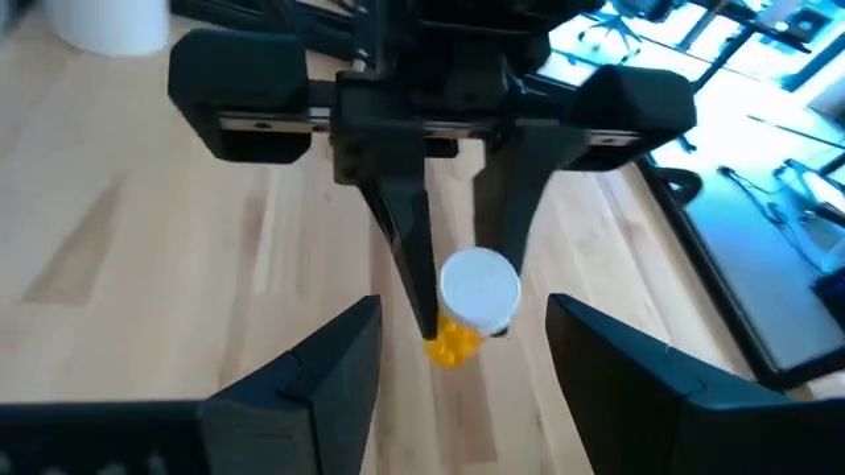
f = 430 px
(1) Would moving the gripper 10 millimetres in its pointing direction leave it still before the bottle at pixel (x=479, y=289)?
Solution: Yes.
